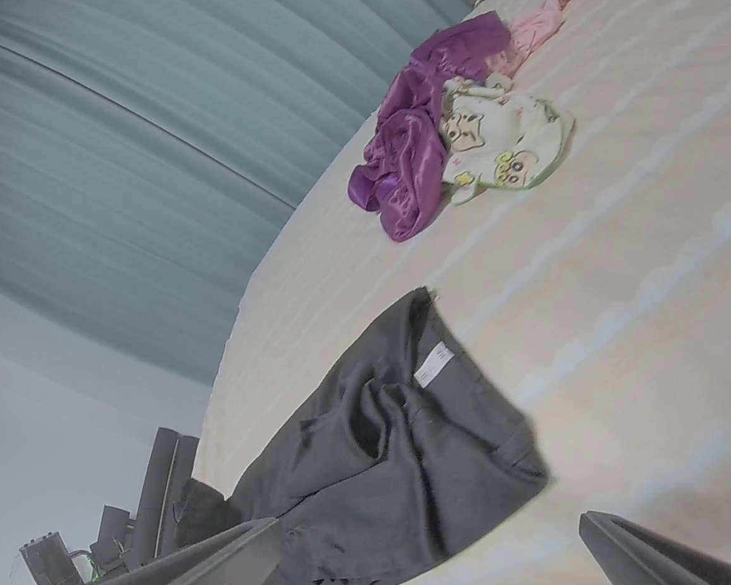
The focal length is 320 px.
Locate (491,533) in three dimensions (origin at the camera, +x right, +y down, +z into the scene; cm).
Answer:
(6.2, 12.1, 12.7)

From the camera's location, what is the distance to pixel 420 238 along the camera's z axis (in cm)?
35.6

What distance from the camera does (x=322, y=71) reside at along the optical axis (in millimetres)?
1423

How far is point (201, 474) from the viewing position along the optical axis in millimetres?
719

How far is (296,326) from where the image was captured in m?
0.563

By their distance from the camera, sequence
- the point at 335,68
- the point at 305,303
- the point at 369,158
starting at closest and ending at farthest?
the point at 369,158 → the point at 305,303 → the point at 335,68

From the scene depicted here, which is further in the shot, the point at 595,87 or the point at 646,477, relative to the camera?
the point at 595,87

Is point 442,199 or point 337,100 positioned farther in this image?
point 337,100

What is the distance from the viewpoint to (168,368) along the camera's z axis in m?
2.374

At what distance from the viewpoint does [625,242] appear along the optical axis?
15.2 cm

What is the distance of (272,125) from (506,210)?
159.6 centimetres

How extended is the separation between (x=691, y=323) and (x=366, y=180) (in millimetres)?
453

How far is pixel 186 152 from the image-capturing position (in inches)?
61.76

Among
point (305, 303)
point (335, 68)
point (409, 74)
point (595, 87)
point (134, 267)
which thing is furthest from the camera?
point (134, 267)

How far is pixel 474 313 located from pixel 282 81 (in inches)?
64.60

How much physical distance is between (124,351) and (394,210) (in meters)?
2.662

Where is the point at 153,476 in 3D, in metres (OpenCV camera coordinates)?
(-1.448, 1.108, 1.749)

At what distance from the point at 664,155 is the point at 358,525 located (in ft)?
1.060

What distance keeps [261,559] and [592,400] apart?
0.498 ft

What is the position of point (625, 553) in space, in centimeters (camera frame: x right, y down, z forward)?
(5.8, 5.8, 4.3)

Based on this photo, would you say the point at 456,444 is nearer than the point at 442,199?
Yes

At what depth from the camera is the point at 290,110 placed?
151.3cm

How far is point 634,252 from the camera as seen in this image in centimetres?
14.4
